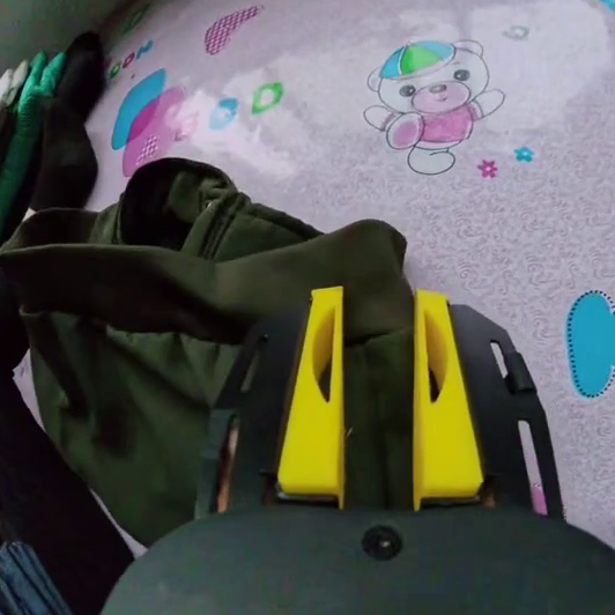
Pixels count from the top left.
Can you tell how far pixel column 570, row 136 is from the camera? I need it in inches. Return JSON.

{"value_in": 5.6}

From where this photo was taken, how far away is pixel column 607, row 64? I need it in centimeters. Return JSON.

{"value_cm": 12.2}

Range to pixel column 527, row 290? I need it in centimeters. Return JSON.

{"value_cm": 15.8}

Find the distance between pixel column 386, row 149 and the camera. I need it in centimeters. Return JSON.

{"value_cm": 20.3}

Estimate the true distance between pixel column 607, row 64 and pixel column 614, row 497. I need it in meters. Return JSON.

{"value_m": 0.310}

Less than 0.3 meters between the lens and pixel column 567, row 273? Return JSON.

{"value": true}

